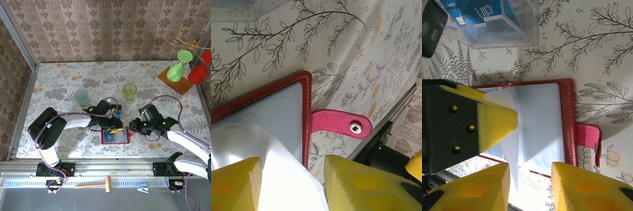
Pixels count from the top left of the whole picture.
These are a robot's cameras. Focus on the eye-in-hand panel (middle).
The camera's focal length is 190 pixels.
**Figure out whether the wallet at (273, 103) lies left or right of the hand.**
left

